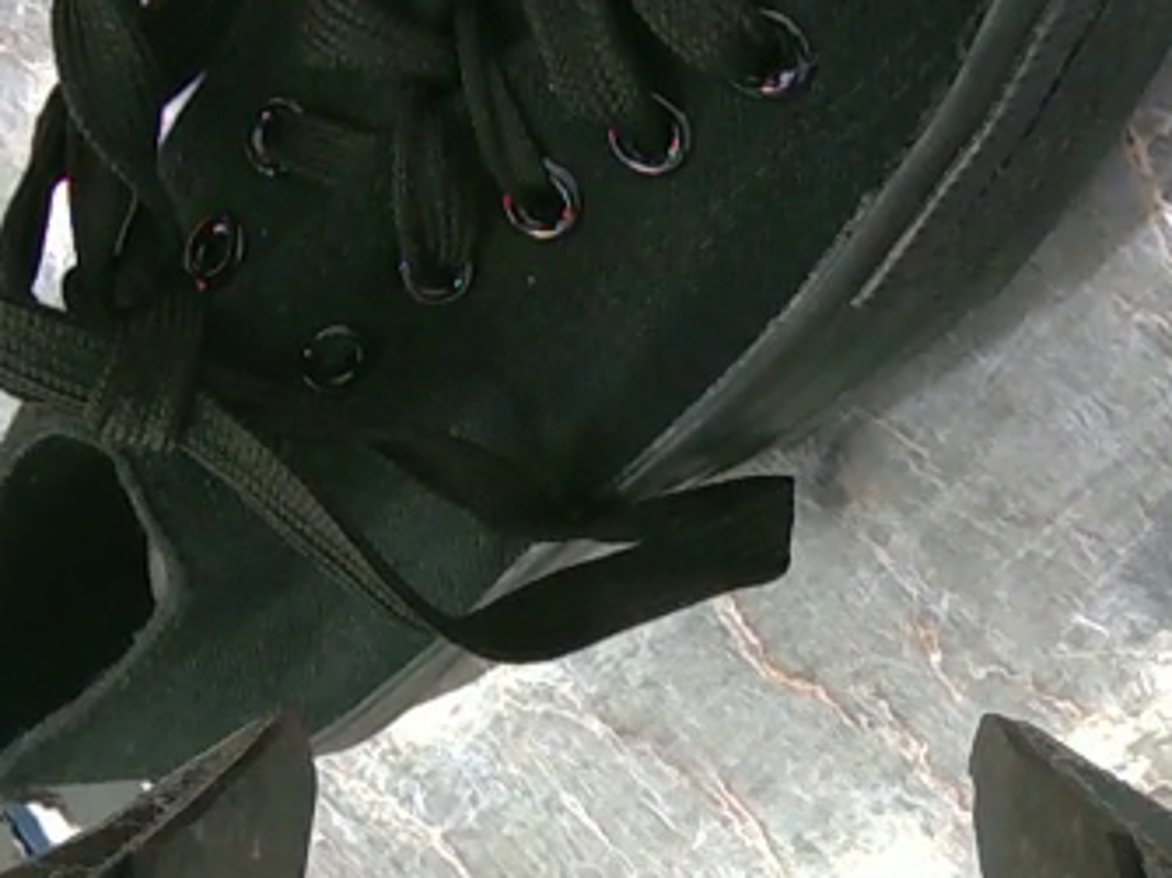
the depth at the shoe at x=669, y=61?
about 13.7 cm
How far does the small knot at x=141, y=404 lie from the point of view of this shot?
about 15.0 cm
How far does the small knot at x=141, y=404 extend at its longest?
about 1.9 cm
